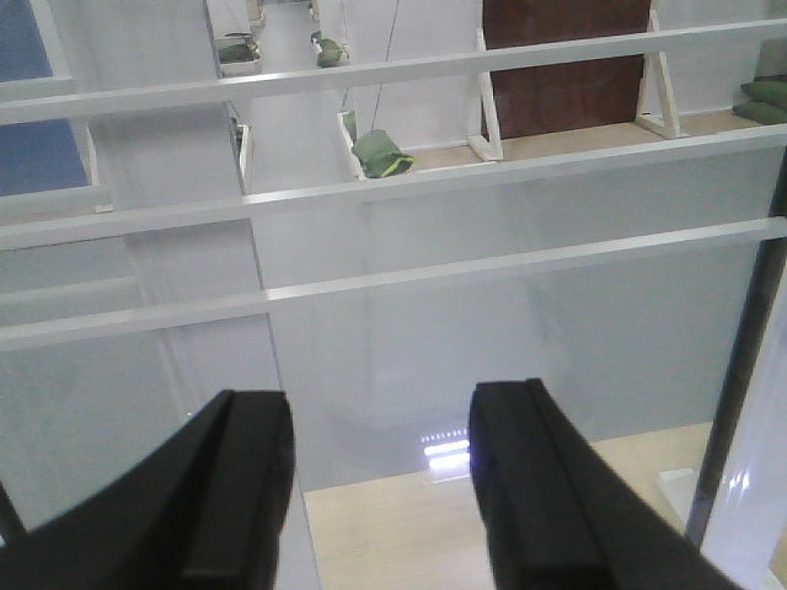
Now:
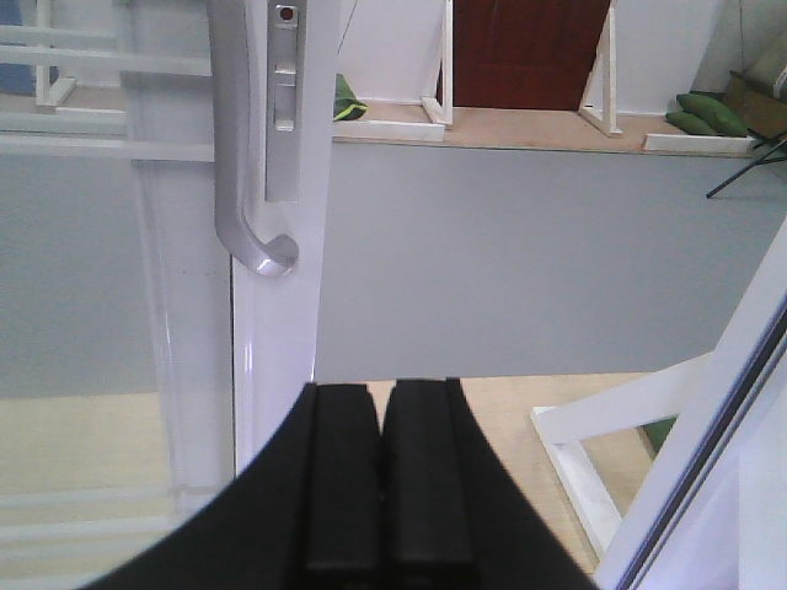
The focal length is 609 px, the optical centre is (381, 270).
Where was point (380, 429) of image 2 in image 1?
on the gripper
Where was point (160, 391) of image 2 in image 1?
hidden
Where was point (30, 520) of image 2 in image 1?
out of view
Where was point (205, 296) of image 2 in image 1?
hidden
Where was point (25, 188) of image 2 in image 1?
[36, 375]
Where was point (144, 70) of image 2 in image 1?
[143, 226]
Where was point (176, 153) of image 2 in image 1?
[197, 311]
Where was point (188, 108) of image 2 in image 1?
[202, 259]
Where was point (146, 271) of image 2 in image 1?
hidden
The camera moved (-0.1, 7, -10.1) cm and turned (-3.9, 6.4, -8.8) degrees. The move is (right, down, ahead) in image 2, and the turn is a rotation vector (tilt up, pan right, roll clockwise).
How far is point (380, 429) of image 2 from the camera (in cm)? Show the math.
Match in image 1: it moves with the camera, so can't triangulate
Depth by eye: about 9.8 cm
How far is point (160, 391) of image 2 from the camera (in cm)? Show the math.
Match in image 1: hidden, so can't triangulate
Depth by eye: about 61.2 cm
